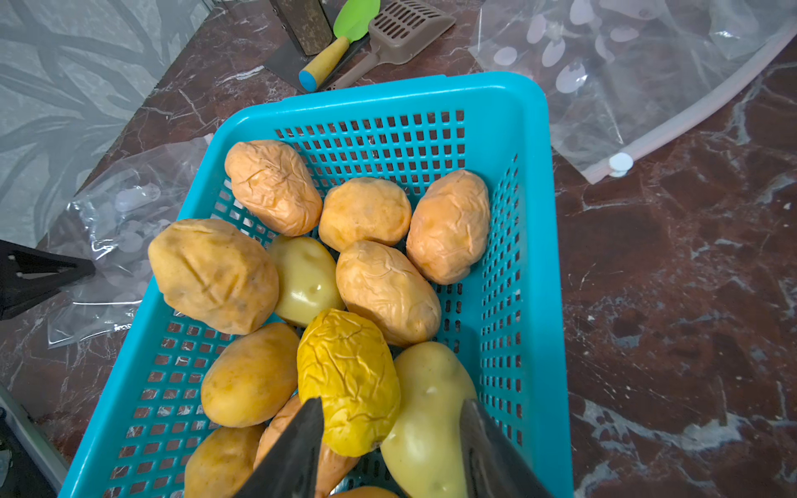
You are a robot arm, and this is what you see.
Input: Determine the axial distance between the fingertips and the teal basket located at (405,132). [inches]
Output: 7
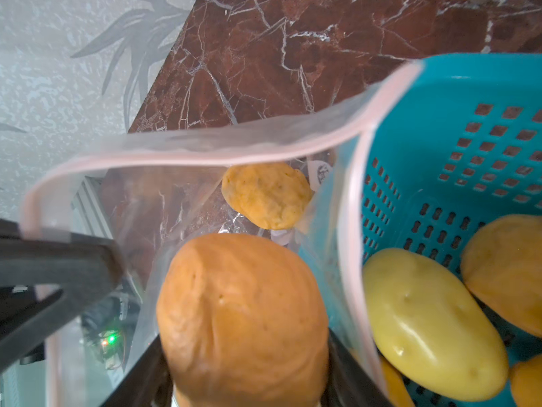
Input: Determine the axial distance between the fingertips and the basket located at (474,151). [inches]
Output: 3
